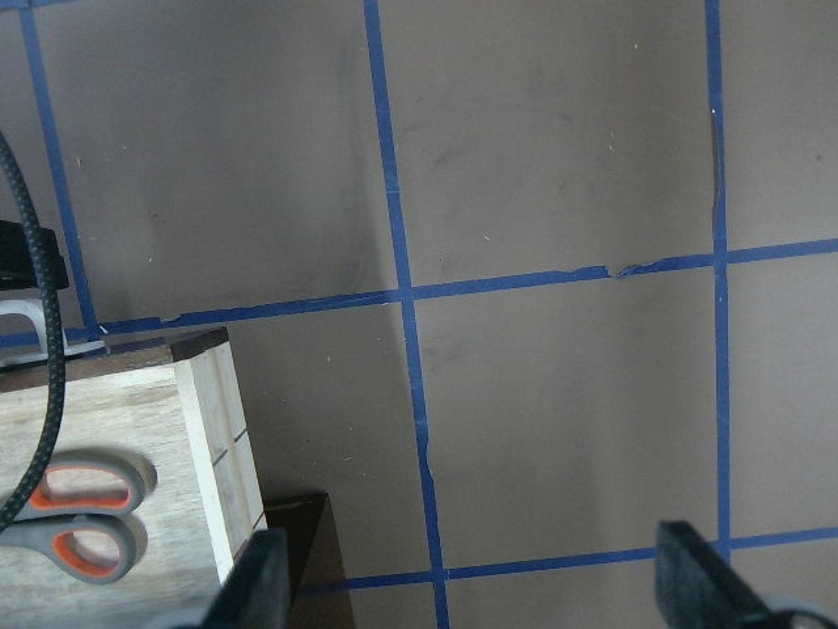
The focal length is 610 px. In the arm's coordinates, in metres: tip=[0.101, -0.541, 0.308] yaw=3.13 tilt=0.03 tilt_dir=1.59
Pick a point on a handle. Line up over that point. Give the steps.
Handle: at (92, 547)
Going straight down, the gripper lands at: (440, 339)
Offset right in the picture: about -0.215 m
Offset up in the picture: about -0.102 m
Picture right, in the arm's axes = (cos(yaw), sin(yaw)) = (cos(3.13), sin(3.13)) = (-1.000, 0.012)
Picture up, in the arm's axes = (-sin(yaw), cos(yaw)) = (-0.012, -1.000)
Move = offset right * picture right + offset up * picture up = -0.215 * (-1.000, 0.012) + (-0.102) * (-0.012, -1.000) = (0.216, 0.099) m
Target = tip + move = (0.101, -0.541) + (0.216, 0.099) = (0.317, -0.442) m
Distance to move = sqrt(0.216^2 + 0.099^2) = 0.238 m
Lined up already (within 0.02 m)? 0.238 >= 0.02, so no
